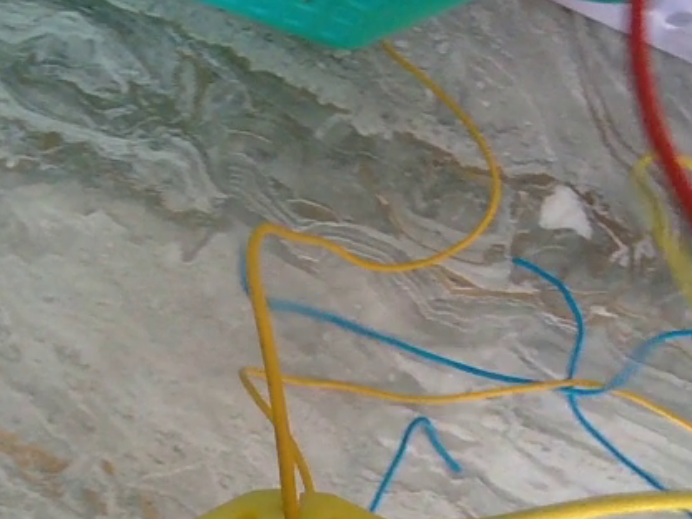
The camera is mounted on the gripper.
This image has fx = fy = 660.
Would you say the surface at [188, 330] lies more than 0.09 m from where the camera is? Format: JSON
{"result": true}
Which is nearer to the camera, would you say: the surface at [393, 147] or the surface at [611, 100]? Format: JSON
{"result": "surface at [393, 147]"}
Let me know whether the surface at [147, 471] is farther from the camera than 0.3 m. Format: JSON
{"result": false}
